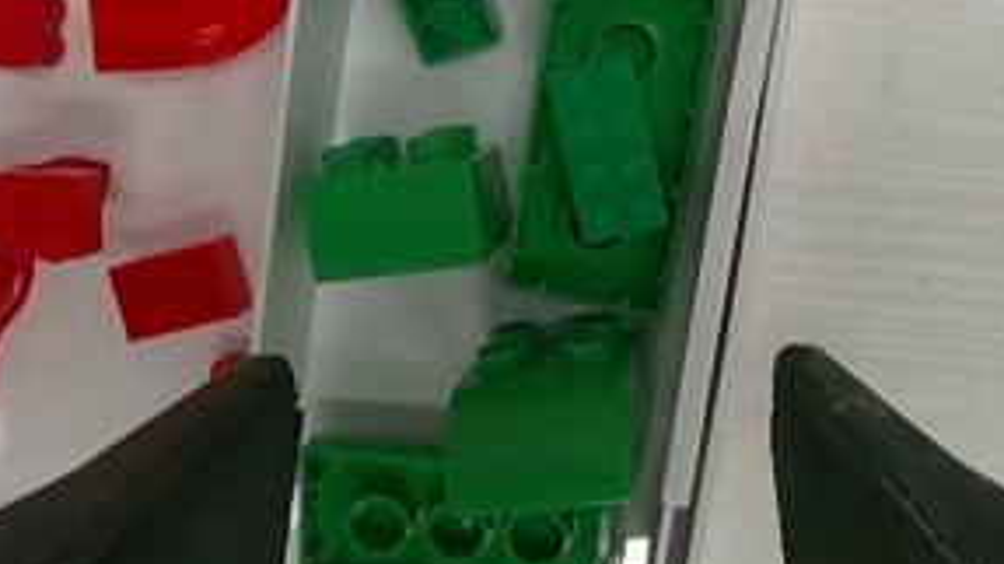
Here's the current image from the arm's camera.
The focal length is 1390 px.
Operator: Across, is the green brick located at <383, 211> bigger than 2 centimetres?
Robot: Yes
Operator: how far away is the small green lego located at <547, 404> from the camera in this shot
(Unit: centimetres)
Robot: 24.1
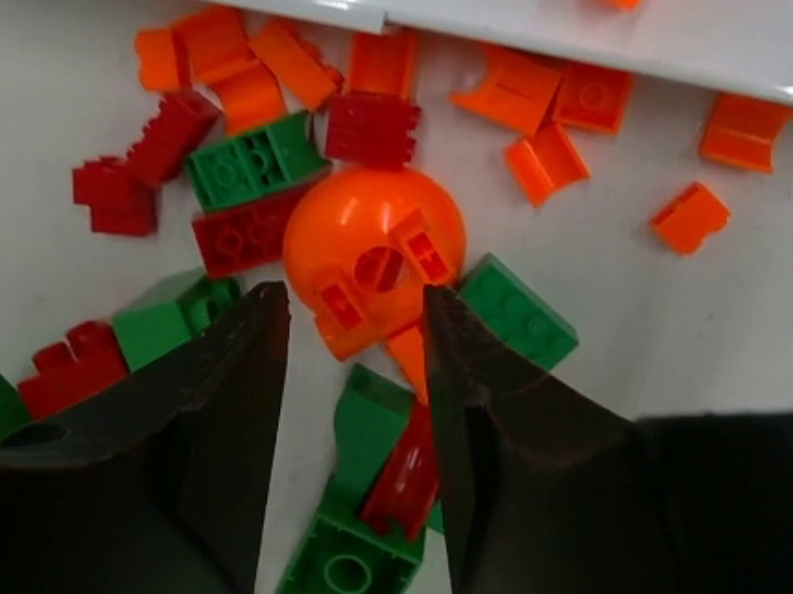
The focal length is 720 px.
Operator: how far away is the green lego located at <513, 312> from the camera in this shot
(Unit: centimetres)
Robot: 18.3
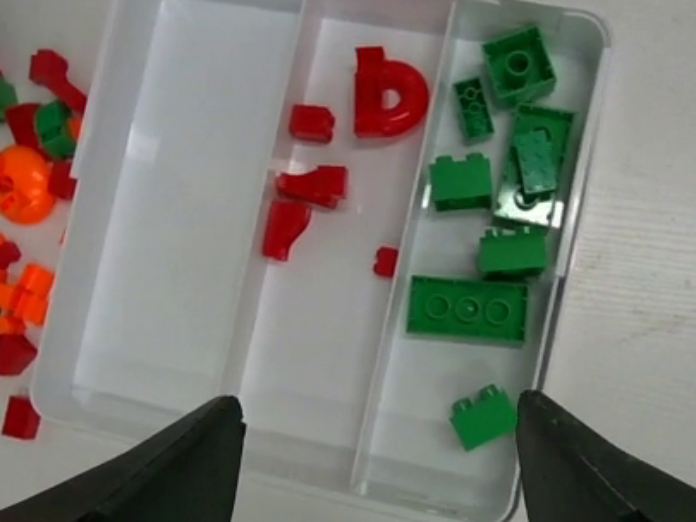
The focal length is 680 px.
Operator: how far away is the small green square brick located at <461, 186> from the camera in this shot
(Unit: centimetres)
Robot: 34.6
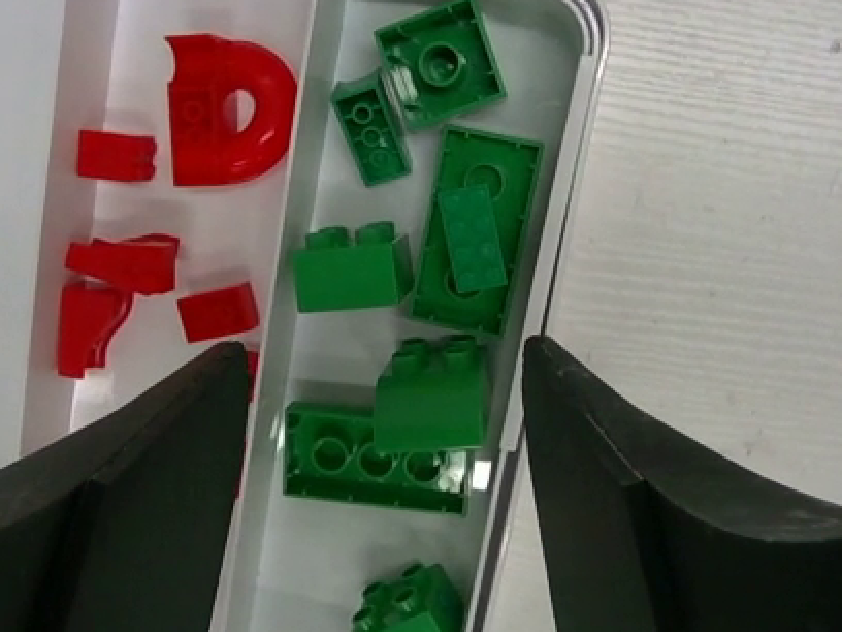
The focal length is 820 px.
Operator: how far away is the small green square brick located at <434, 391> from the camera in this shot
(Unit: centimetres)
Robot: 24.0
